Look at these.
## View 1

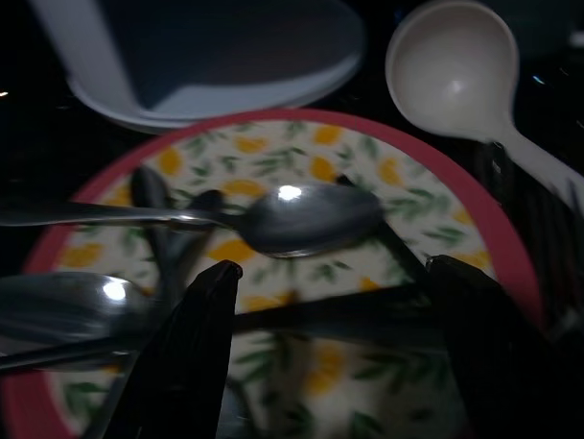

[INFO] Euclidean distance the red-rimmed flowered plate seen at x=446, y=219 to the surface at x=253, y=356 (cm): 10.5
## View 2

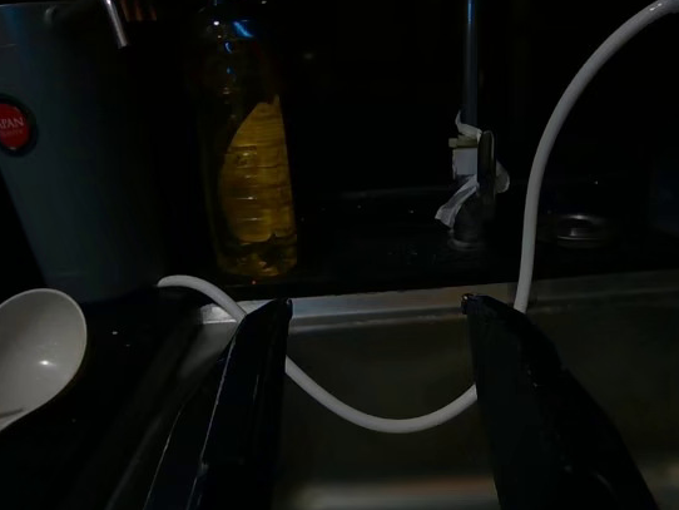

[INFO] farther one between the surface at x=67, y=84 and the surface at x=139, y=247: surface at x=139, y=247
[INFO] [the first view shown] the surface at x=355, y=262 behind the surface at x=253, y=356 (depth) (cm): 2.6
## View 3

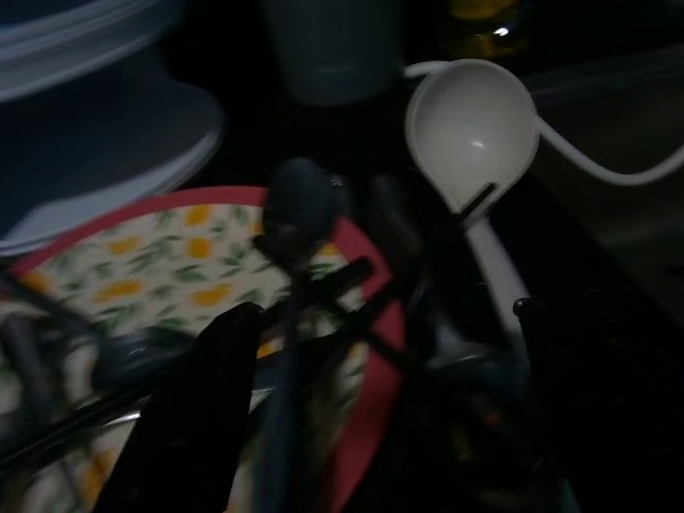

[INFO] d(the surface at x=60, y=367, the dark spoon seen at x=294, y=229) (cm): 11.9
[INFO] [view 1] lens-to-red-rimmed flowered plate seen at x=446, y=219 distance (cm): 17.9
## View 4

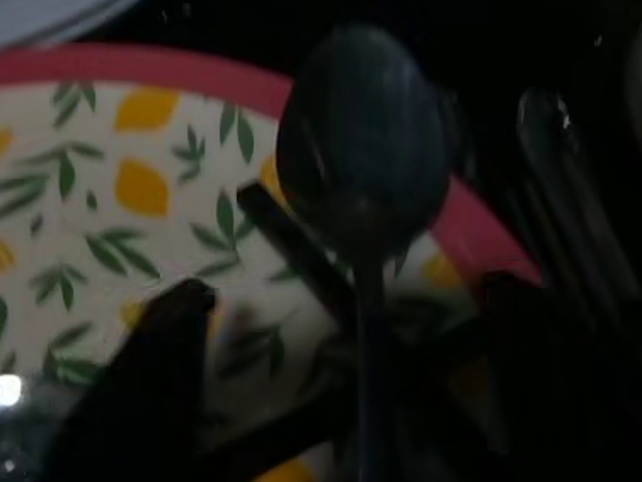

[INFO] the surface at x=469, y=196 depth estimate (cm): 16.9
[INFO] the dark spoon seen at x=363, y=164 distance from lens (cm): 13.1
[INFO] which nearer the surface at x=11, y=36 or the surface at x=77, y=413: surface at x=77, y=413
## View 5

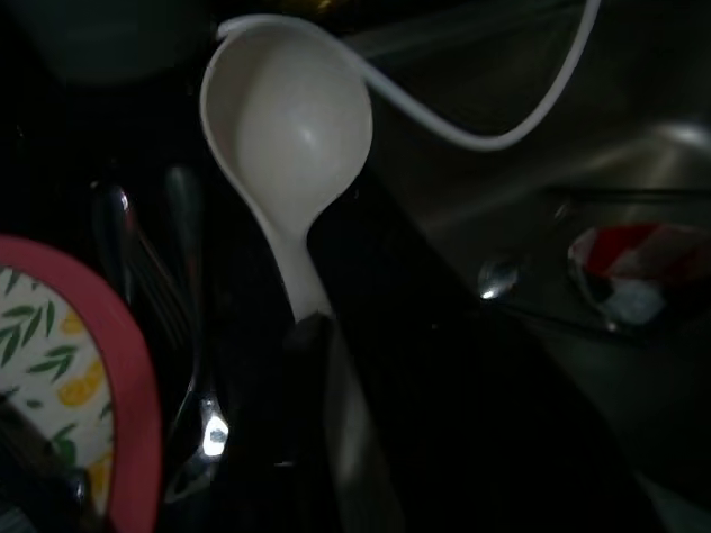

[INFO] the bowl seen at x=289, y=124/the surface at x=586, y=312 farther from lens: surface at x=586, y=312
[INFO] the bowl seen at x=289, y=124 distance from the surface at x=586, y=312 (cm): 34.7
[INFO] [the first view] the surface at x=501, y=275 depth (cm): 15.8
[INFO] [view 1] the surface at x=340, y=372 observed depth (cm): 14.1
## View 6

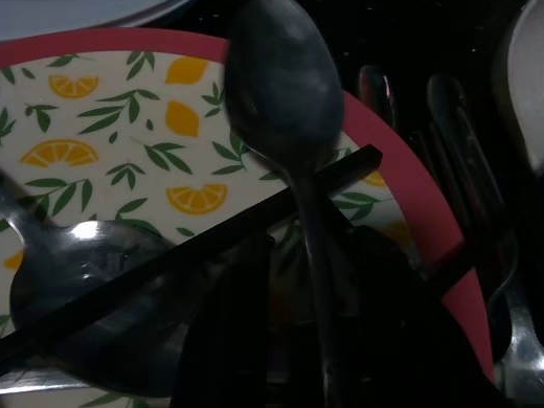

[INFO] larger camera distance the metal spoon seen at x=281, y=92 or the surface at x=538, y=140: surface at x=538, y=140
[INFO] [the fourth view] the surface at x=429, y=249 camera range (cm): 16.3
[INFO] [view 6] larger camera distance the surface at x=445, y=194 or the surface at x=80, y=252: surface at x=445, y=194
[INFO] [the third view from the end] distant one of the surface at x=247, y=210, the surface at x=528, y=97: surface at x=528, y=97
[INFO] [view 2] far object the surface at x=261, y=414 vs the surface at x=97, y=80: surface at x=97, y=80
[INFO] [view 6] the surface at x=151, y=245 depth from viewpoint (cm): 12.6
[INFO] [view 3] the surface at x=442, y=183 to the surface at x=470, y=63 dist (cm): 6.5
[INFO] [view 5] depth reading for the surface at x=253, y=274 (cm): 15.9
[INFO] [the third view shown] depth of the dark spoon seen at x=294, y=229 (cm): 21.6
